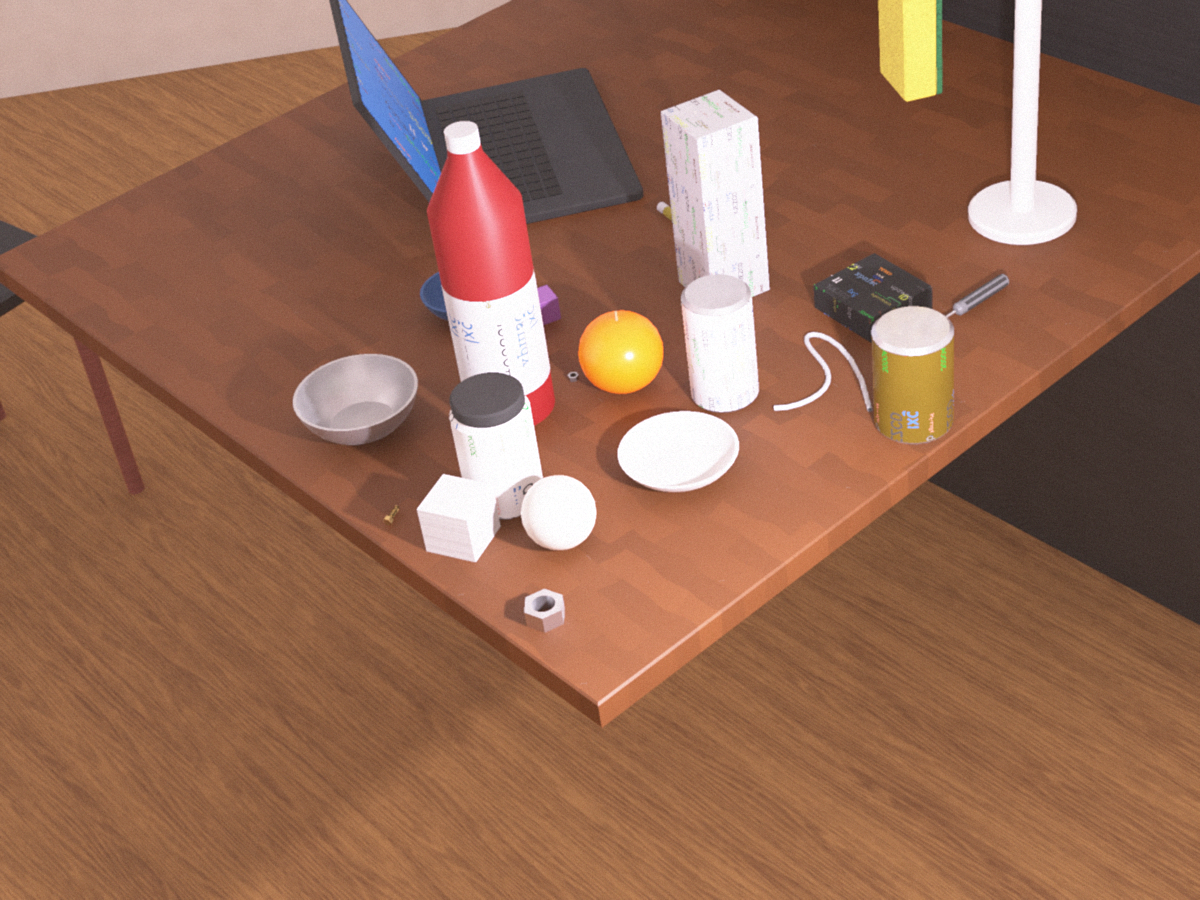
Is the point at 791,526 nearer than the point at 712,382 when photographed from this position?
Yes

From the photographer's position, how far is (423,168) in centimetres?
211.4

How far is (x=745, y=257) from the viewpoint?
1931mm

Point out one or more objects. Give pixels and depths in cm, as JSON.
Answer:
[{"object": "can", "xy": [720, 342], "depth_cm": 176.1}, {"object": "screwdriver", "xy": [980, 295], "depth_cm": 190.0}]

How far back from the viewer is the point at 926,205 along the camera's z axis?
2.062 m

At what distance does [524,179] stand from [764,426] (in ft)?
1.779

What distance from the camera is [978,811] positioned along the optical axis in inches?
94.34

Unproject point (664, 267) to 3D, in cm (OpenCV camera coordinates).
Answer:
(7.0, -19.7, 202.7)

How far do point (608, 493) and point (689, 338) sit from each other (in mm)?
168

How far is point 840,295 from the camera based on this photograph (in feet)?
6.224

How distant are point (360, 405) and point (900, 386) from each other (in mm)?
545

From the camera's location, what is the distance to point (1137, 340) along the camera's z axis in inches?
95.24

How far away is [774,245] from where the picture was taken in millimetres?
2036

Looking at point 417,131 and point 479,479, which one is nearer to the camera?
point 479,479

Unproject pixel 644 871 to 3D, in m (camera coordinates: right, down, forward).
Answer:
(0.056, 0.534, 2.383)

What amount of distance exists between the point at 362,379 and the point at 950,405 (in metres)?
0.586

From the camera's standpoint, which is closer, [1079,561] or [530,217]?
[530,217]

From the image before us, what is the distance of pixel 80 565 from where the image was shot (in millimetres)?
2980
